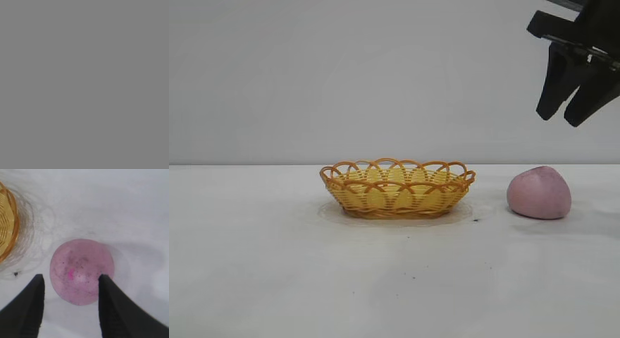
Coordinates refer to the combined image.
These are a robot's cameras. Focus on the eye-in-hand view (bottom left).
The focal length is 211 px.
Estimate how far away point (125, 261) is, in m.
0.214
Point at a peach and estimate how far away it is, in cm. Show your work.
Position in the image: (82, 271)
Opposite edges: (70, 302), (91, 240)
Size in pixels = sqrt((91 - 70)^2 + (302 - 240)^2) = 65 px
Real size ≈ 6.6 cm
Depth = focal length * real size / size in pixels = 211 * 6.6 / 65 = 21.4 cm
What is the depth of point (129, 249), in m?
0.215
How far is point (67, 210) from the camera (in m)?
0.239
